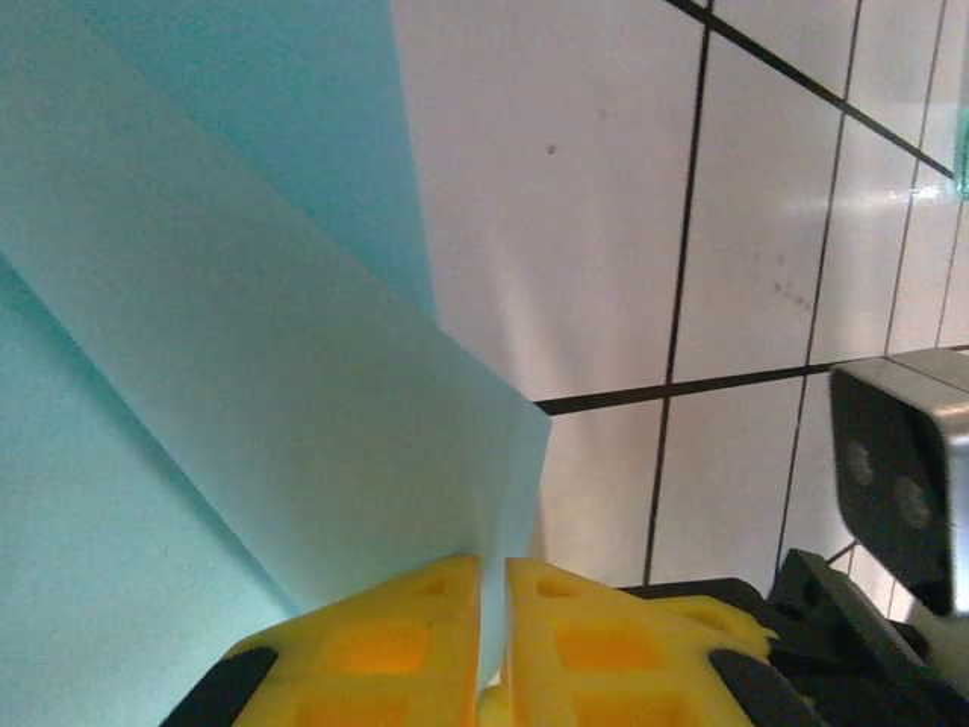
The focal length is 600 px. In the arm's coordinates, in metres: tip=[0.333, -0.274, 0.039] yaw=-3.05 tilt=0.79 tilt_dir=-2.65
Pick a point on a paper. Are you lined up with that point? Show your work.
Paper: at (227, 379)
Spot straight below the gripper: (387, 525)
Gap right in the picture ≈ -0.033 m
Gap up in the picture ≈ 0.035 m
Picture right, in the arm's axes = (cos(yaw), sin(yaw)) = (cos(-3.05), sin(-3.05)) = (-0.996, -0.091)
Picture up, in the arm's axes = (-sin(yaw), cos(yaw)) = (0.091, -0.996)
Move = gap right · picture right + gap up · picture up = -0.033 · (-0.996, -0.091) + 0.035 · (0.091, -0.996) = (0.036, -0.032) m
New position = tip + move = (0.333, -0.274) + (0.036, -0.032) = (0.369, -0.306) m
Length of the move = √(0.036² + (-0.032)²) = 0.048 m
Lined up (within 0.02 m)? 0.048 ≥ 0.02, so no
